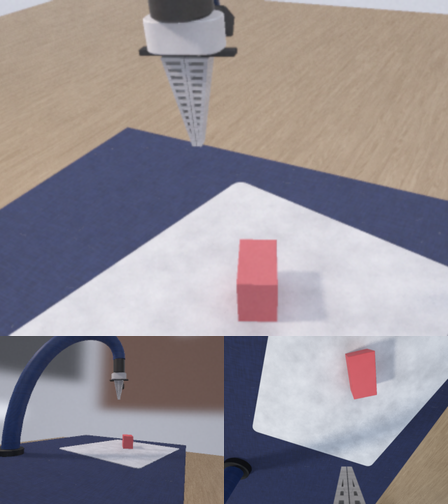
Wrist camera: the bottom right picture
Of the pair the surface at <312, 387> and the surface at <366, 363>, the one farther out is the surface at <312, 387>.
The distance between the lens and the block @ <362, 373> is 24.8cm.
Measured from the camera, the surface at <386, 387> is 32.8cm away.
The estimated depth of the surface at <303, 460> from the camera is 45.6cm.
In the depth comparison of the surface at <333, 437> and the surface at <367, 393>, the closer one is the surface at <367, 393>.
Relative to the camera, the surface at <378, 338> sits at a depth of 27.2cm.
